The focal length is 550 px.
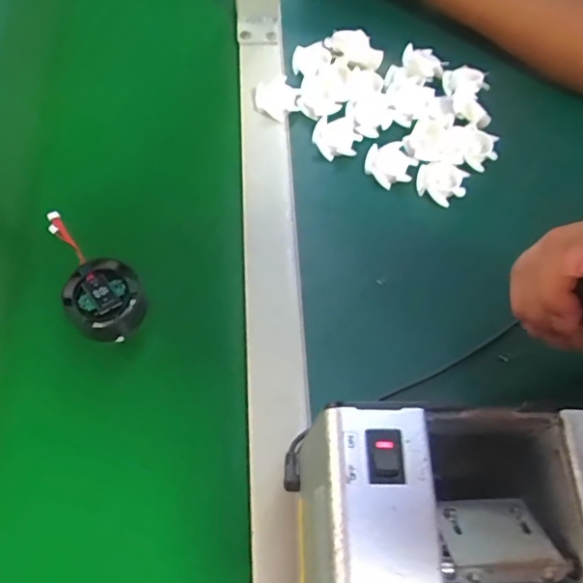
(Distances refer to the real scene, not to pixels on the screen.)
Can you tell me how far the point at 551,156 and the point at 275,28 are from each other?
11.06 inches

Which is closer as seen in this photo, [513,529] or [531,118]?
[513,529]

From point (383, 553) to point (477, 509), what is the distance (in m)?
0.064

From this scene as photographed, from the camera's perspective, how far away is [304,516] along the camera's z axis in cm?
31.6

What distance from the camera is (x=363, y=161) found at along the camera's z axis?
0.469 meters

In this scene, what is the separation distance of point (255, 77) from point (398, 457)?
384mm

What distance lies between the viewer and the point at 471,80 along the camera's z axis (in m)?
0.486

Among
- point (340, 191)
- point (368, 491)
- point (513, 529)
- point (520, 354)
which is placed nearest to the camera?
point (368, 491)

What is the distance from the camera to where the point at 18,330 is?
0.579m

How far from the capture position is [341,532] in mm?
214

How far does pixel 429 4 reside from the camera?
533 millimetres

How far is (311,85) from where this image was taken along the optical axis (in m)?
0.482

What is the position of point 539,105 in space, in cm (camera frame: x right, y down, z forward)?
(21.9, -16.5, 48.7)

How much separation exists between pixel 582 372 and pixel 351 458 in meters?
0.229

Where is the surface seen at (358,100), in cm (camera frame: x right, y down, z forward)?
(5.8, -16.6, 47.6)

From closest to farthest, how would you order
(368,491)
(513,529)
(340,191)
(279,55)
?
1. (368,491)
2. (513,529)
3. (340,191)
4. (279,55)

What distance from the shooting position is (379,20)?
0.569m

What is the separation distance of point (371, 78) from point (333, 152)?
88 millimetres

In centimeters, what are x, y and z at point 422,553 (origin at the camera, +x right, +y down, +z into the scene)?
(4.9, 9.9, 21.3)

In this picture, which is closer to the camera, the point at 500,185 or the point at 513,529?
the point at 513,529

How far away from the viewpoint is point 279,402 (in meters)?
0.415

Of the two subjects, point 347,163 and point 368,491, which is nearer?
point 368,491

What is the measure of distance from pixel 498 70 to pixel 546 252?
290 millimetres
